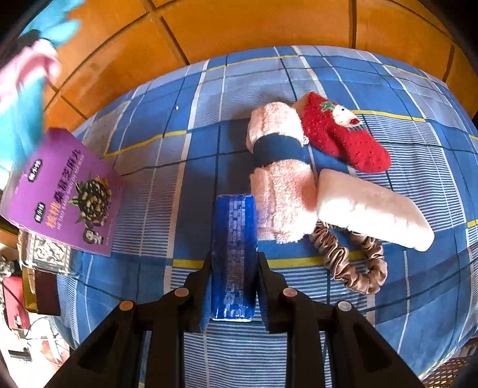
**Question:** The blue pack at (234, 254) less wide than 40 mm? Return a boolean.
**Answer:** True

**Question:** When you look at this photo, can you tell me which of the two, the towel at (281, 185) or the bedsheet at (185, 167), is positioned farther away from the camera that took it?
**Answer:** bedsheet

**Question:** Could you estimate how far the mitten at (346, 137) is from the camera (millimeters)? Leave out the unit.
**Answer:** 126

